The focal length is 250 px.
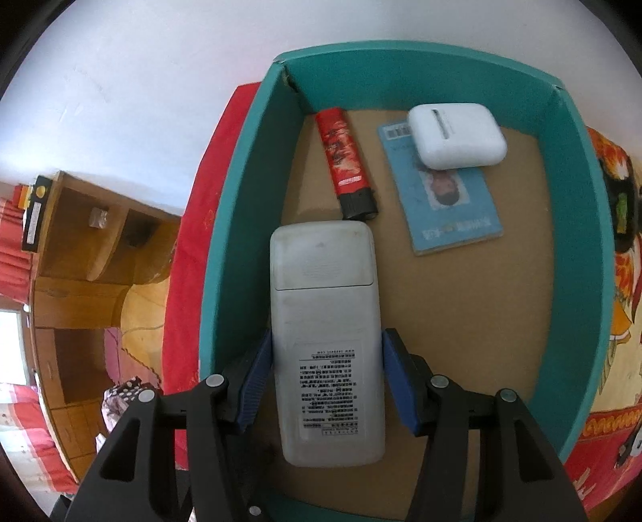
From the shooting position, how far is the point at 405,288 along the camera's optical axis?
0.406 ft

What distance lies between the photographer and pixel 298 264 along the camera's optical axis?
0.371ft

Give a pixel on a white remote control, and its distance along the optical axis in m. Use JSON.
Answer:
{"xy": [323, 321], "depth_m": 0.107}

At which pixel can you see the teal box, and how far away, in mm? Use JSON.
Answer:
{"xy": [237, 224], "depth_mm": 105}

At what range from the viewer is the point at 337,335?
0.347 feet

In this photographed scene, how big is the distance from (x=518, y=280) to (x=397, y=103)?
0.134 metres

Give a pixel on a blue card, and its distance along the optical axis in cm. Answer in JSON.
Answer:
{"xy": [458, 209], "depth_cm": 11.8}

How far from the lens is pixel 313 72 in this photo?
0.368ft

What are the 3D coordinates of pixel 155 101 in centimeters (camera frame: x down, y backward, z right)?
(-19.3, -17.0, -19.5)

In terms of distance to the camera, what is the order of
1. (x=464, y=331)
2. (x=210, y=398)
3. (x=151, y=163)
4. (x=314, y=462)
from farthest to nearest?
(x=151, y=163), (x=464, y=331), (x=314, y=462), (x=210, y=398)

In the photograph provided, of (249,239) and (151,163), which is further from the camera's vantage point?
(151,163)

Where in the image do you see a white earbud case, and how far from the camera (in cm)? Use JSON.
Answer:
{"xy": [458, 134], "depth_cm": 10.1}

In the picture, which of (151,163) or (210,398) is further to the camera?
(151,163)

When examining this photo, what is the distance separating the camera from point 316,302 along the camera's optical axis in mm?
109

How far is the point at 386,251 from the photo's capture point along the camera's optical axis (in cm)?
12.8

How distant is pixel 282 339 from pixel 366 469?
105mm

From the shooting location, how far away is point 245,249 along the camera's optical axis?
114mm

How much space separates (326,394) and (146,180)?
510mm

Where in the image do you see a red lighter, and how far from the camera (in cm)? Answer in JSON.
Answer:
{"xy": [344, 160], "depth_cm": 12.8}

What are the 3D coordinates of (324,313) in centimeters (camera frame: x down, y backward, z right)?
(1.8, -10.8, -0.2)

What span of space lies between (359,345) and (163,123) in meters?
0.332

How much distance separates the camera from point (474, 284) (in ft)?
0.374
